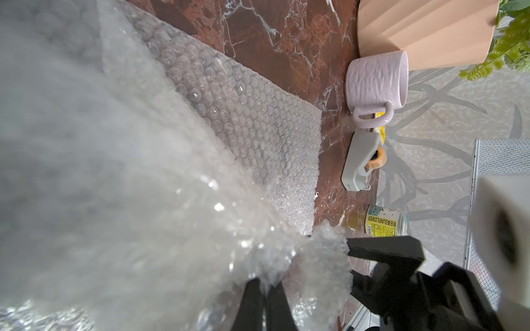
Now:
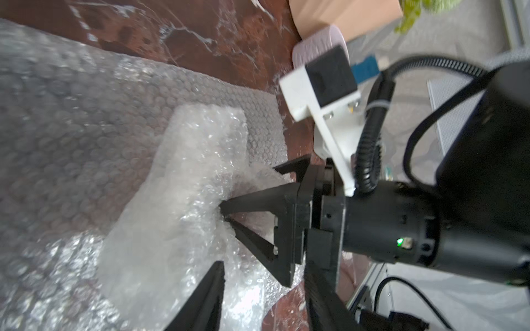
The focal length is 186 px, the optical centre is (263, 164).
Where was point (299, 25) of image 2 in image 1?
[362, 38]
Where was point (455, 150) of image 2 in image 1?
moved
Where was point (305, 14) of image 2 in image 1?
[374, 29]
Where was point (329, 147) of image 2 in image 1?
moved
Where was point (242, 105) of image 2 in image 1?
[288, 116]
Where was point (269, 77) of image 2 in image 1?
[321, 89]
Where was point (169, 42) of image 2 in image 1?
[232, 21]
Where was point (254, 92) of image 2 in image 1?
[303, 103]
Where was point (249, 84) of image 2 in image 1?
[301, 93]
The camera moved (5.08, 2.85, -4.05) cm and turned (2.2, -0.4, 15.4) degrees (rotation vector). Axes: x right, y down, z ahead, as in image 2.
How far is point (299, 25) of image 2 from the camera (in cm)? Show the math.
In image 1: (362, 38)
Lens distortion: small, but non-square pixels can throw off triangulation
Estimated depth ≈ 41.3 cm
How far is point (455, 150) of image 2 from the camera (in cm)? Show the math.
In image 1: it moved, so can't triangulate
Estimated depth ≈ 9.9 cm
